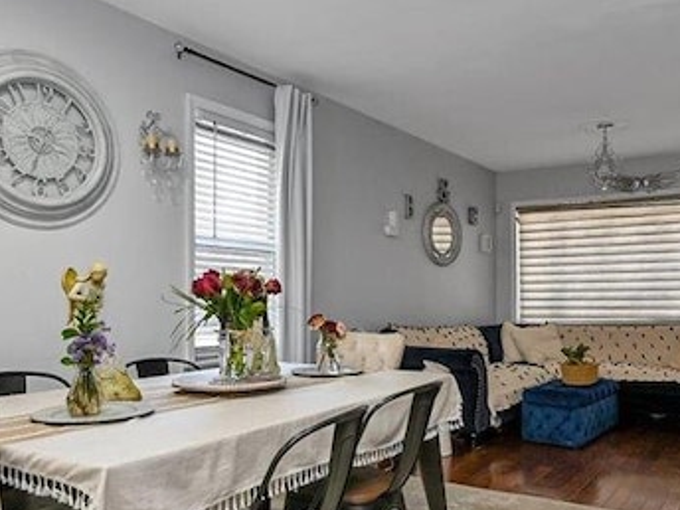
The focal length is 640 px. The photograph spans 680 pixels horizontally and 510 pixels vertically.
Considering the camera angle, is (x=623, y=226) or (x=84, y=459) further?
(x=623, y=226)

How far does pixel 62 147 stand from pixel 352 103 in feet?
7.86

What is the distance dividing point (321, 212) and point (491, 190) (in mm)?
3114

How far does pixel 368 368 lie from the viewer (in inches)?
127

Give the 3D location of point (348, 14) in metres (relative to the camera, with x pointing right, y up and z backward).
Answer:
(0.06, 1.25, -3.45)

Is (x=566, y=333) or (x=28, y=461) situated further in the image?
(x=566, y=333)

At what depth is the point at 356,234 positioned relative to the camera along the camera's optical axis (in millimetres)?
5132

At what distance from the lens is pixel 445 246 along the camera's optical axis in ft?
20.5

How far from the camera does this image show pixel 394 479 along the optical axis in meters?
2.27

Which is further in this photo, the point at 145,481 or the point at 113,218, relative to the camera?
the point at 113,218

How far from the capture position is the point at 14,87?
308 centimetres

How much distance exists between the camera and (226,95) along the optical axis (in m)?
4.10

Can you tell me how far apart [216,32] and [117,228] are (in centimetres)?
124

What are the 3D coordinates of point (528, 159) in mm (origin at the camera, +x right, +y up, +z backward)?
(2012, 1005, -6642)

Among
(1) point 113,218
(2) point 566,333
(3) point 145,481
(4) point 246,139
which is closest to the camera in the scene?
(3) point 145,481

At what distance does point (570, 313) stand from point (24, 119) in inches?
216

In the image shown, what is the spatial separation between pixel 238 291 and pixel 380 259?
304 cm

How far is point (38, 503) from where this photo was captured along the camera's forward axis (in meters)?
2.23

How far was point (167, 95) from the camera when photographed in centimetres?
375

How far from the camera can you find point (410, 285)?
5.70m

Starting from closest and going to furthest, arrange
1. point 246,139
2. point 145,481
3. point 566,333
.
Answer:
point 145,481 → point 246,139 → point 566,333

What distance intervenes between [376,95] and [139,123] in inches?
73.4

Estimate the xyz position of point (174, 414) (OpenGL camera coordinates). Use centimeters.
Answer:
(-49, -49, -196)
